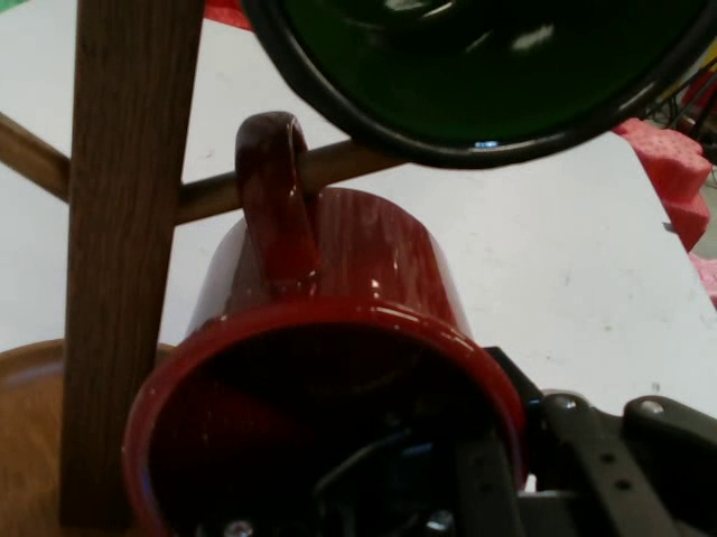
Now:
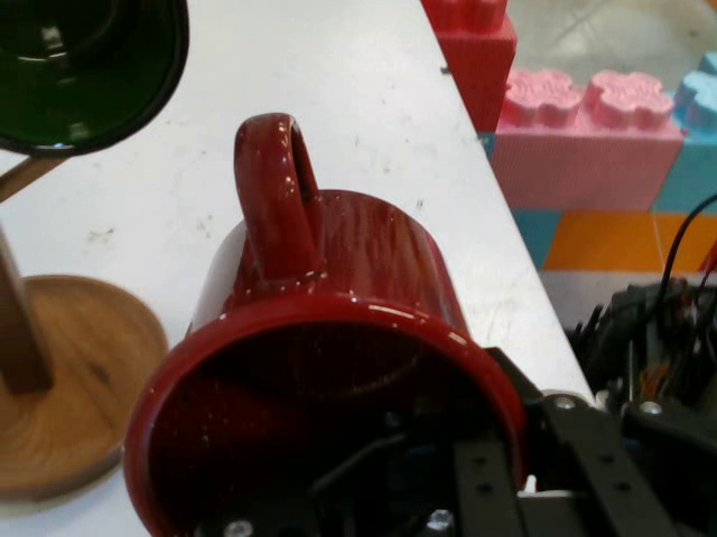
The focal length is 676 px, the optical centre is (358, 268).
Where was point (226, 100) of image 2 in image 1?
[412, 190]
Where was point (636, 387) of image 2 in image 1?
out of view
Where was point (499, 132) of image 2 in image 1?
hidden
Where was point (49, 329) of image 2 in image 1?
hidden
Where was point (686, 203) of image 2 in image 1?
out of view
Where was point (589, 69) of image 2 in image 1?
out of view
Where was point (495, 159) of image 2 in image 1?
hidden
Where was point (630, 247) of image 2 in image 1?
out of view
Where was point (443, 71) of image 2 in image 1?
[666, 227]
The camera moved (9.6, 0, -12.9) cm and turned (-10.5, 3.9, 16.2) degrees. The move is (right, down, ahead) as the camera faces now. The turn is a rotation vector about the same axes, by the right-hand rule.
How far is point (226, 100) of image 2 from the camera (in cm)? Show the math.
Match in image 1: (412, 190)
Lens distortion: small
Corrected for the turn = (412, 190) rotated by (10.5, -3.9, -16.2) degrees = (325, 56)
Shift in x = 325 - 226 = 99 px
Pixels from centre = 325 - 358 = -33 px
Depth = (focal length · move right - pixels from centre · move ahead) / shift = (676 · 9.6 - (-33) · (-12.9)) / 99 = (6489.6 - 425.7) / 99 = 6063.9 / 99 = 61.3 cm
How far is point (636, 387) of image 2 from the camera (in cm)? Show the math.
Match in image 1: out of view, so can't triangulate
Estimated depth ≈ 73.5 cm
